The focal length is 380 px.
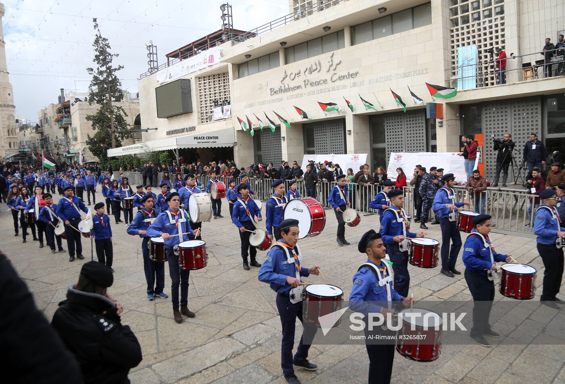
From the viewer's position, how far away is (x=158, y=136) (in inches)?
1419

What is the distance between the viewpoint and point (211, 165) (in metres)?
24.1

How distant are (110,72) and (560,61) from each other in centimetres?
4063

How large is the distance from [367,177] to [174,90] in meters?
22.3

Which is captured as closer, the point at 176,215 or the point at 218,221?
the point at 176,215

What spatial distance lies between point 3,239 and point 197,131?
58.7 ft

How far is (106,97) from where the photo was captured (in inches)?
1623

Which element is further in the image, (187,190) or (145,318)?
(187,190)

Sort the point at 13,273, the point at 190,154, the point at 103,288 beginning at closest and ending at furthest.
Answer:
the point at 13,273, the point at 103,288, the point at 190,154

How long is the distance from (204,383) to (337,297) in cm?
184

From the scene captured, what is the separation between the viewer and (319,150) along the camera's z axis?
24.4 metres

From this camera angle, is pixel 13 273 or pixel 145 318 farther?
pixel 145 318

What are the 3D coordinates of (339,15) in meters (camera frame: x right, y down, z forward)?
(2.95, -9.16, 19.98)

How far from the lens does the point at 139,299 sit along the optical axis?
23.6 ft

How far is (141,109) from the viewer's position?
38000 mm

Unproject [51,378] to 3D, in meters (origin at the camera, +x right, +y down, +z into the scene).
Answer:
(-0.72, 0.58, 1.19)

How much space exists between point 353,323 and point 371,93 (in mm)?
16013

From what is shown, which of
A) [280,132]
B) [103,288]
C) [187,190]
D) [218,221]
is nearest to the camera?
[103,288]

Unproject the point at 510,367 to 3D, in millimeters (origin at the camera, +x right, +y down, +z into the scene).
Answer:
(2695, 2077, 4539)

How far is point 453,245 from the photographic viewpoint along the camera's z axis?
25.7 ft

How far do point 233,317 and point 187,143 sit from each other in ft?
65.4

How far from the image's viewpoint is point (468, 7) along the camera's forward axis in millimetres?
16844

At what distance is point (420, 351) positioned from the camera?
354cm
